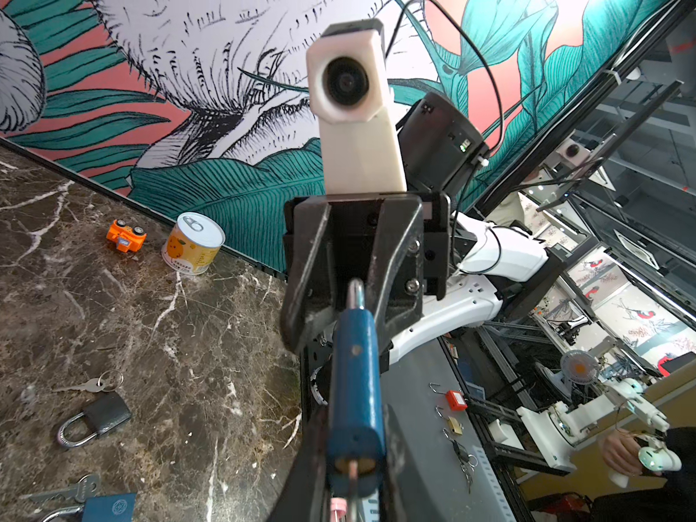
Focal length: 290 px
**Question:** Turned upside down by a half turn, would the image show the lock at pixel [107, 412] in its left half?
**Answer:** no

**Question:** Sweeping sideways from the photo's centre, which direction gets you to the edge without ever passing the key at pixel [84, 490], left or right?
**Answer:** right

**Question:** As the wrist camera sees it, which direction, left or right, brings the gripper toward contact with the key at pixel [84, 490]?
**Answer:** left

